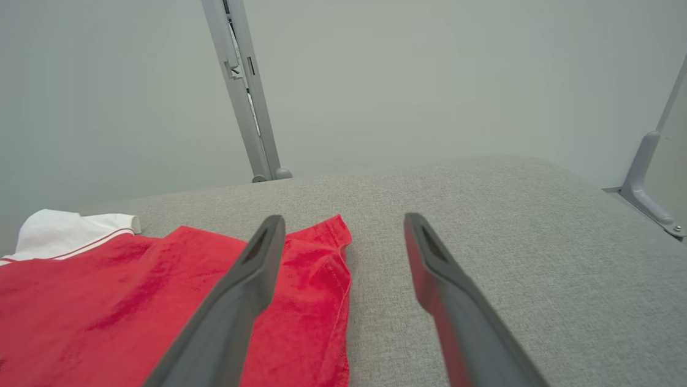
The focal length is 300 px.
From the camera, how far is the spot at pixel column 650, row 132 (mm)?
751 mm.
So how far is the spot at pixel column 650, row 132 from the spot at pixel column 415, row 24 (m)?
0.664 m.
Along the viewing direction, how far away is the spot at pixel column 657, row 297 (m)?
0.221 m.
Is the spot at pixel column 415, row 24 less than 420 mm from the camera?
No.
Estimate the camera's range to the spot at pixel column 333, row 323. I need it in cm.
19.7 cm.
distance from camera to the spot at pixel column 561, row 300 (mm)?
227 mm.
